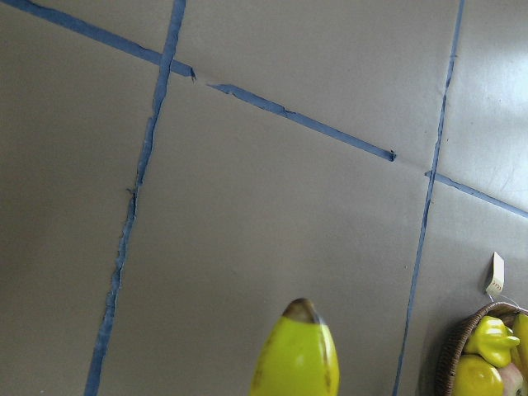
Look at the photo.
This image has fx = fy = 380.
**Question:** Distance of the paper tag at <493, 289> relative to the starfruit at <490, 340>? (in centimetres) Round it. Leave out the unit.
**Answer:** 14

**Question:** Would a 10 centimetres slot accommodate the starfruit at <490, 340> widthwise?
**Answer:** yes

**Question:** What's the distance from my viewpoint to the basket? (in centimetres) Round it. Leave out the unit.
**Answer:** 61

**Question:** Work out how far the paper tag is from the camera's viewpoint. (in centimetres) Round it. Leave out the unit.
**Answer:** 64

